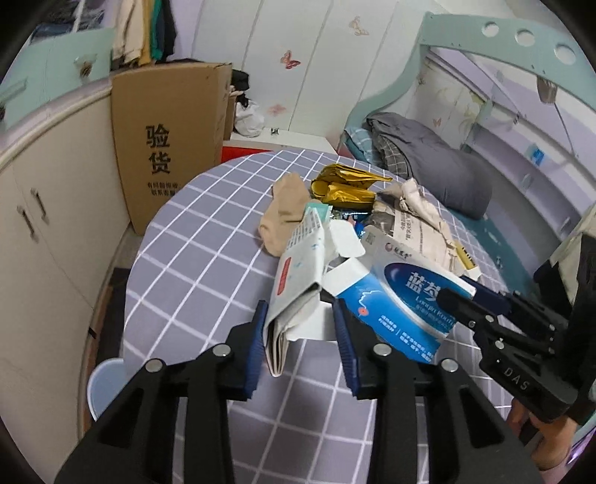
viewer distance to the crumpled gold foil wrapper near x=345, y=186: 27.9 cm
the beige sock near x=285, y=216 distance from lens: 24.7 cm
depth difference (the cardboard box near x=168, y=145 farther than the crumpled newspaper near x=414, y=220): 45.3 cm
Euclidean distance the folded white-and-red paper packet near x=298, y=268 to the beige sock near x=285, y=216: 13.4 cm
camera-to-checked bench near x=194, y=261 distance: 19.1 cm
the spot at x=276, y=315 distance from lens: 10.5 cm
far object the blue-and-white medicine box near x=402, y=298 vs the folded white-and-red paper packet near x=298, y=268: the blue-and-white medicine box
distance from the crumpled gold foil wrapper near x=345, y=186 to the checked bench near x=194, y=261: 19.7 cm
